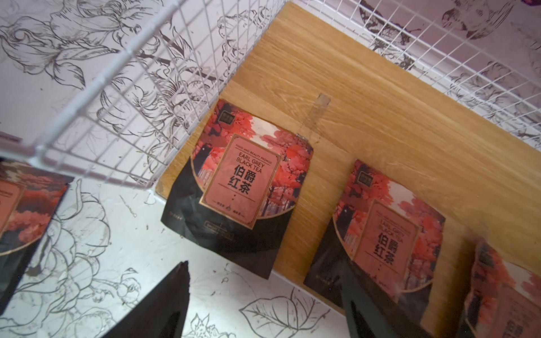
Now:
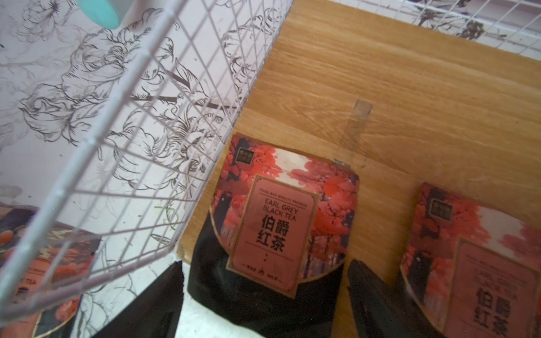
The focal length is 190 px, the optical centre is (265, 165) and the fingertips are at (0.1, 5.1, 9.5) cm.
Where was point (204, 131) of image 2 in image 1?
[192, 94]
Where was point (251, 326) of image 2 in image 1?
[214, 248]
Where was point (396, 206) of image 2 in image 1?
[336, 174]
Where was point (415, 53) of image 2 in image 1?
[365, 68]
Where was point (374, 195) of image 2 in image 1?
[322, 164]
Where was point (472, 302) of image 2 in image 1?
[374, 241]
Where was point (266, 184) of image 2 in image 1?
[242, 141]
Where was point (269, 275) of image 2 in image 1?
[235, 211]
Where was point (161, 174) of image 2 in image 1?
[146, 125]
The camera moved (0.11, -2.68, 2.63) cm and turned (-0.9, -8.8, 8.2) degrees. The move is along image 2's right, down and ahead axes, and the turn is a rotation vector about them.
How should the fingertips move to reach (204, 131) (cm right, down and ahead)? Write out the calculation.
Match in image 1: (192, 94)
Lens distortion: small, but non-square pixels can throw off triangulation
Estimated depth ≈ 13.8 cm
Right of the camera ≈ -4.4 cm
Down from the camera ≈ -2.3 cm
From the fingertips = (right, down, depth) − fingertips = (-4.4, -2.3, 13.8) − (0.1, 5.1, 9.5) = (-4.5, -7.4, 4.3) cm
Between the fingers? no
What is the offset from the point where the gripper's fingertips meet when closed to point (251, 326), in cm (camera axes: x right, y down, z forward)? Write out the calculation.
Match in image 1: (214, 248)
Lens distortion: small
With the camera's turn undone = (214, 248) rotated by (0.9, 8.8, -8.2) degrees = (256, 247)
Disparity in y = 247 − 326 = -79 px
Pixels from centre = 247 − 165 = 82 px
Depth = (focal length × move down − pixels from centre × move ahead) / disparity = (190 × (-2.68) − 82 × 2.63) / (-79) = (-509.2 − 215.66) / (-79) = -724.86 / (-79) = 9.2 cm
Right of the camera ≈ -0.7 cm
Down from the camera ≈ 7.2 cm
From the fingertips = (right, down, depth) − fingertips = (-0.7, 7.2, 9.2) − (0.1, 5.1, 9.5) = (-0.8, 2.1, -0.3) cm
Between the fingers? maybe
